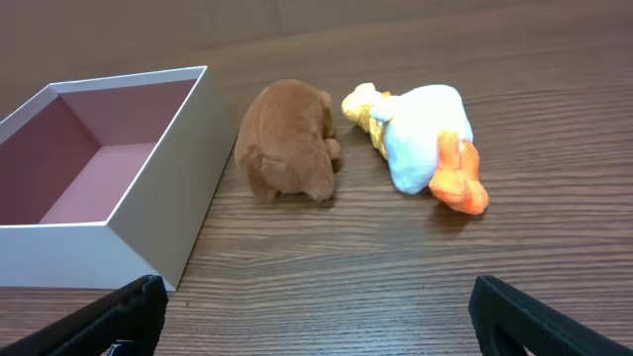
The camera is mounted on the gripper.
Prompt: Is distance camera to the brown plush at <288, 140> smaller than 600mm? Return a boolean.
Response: true

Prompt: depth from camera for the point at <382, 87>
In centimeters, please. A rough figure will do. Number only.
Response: 41

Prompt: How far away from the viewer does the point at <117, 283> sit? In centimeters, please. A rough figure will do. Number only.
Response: 25

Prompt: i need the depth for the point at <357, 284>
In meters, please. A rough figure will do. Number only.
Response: 0.23

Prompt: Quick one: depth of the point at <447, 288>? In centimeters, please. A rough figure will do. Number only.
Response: 22

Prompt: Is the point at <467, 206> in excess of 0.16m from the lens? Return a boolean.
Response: true

